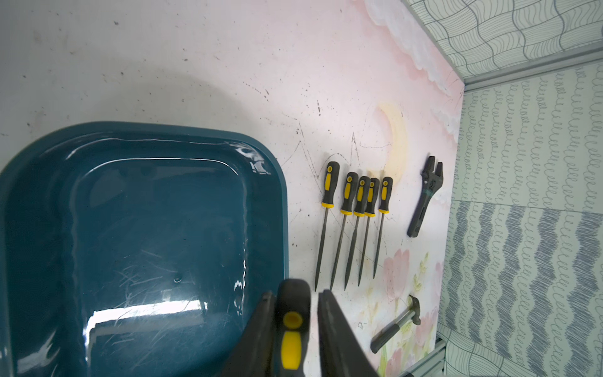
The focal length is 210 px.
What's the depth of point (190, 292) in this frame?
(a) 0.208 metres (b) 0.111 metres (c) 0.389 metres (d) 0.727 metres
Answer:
a
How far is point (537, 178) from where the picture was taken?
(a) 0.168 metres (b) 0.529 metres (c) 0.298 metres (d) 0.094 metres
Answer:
b
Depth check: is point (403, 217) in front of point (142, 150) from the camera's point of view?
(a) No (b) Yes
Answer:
a
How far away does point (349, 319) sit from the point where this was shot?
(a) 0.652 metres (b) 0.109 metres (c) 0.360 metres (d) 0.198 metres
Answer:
c
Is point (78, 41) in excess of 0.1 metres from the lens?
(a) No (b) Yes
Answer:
b
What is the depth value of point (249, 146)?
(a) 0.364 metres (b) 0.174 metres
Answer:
b
